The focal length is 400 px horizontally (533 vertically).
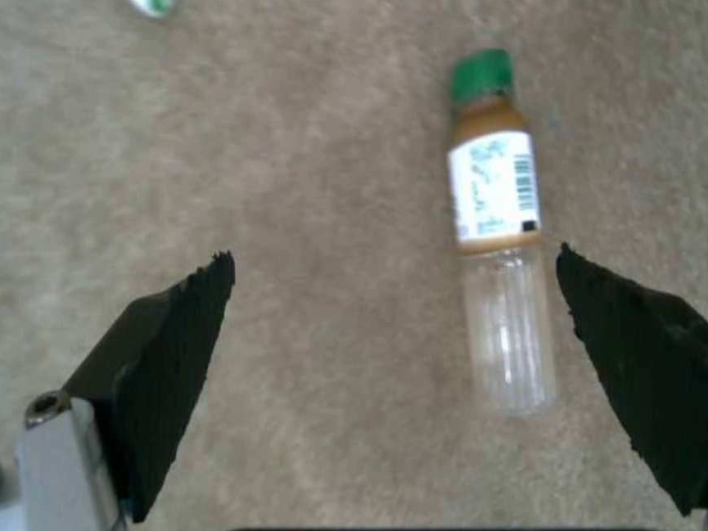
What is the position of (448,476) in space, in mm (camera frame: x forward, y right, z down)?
(300, 71, 119)

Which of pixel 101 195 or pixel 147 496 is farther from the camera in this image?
pixel 101 195

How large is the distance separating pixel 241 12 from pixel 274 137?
75mm

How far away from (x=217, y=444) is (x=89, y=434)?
0.876ft

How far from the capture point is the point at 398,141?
0.30 metres

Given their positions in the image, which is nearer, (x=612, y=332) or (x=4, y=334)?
(x=612, y=332)

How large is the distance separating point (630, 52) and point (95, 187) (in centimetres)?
40.5

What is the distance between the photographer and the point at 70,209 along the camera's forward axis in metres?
0.32

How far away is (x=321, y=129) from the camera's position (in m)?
0.30

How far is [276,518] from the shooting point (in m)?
0.31

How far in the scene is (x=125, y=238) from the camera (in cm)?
31.8

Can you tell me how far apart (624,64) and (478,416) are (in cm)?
21.7

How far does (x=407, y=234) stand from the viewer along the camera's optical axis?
298 mm

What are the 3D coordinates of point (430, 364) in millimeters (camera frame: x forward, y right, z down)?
(299, 58, 55)

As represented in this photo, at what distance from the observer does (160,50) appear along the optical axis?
310 millimetres

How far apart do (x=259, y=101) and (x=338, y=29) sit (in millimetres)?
71

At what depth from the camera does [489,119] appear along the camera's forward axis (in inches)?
9.65

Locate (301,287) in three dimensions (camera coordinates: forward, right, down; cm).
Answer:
(30.5, -3.9, 1.2)

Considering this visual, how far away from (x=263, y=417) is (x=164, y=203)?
0.15 m

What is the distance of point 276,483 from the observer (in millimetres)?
311

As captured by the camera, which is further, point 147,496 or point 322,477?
point 322,477
